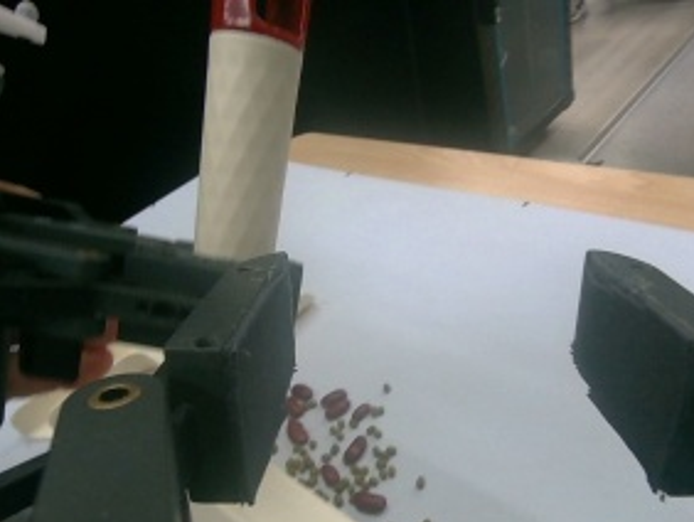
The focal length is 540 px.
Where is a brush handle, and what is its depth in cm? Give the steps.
Location: (244, 148)
Opposite edges: (203, 123), (291, 131)
Apparent size = sqrt((291 - 203)**2 + (131 - 123)**2) = 88 px
Real size ~ 2.2 cm
Distance from the camera = focal length * real size / apparent size = 540 * 2.2 / 88 = 13.5 cm
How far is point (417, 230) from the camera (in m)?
0.428
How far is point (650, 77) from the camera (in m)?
2.136
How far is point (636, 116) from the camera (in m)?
1.902
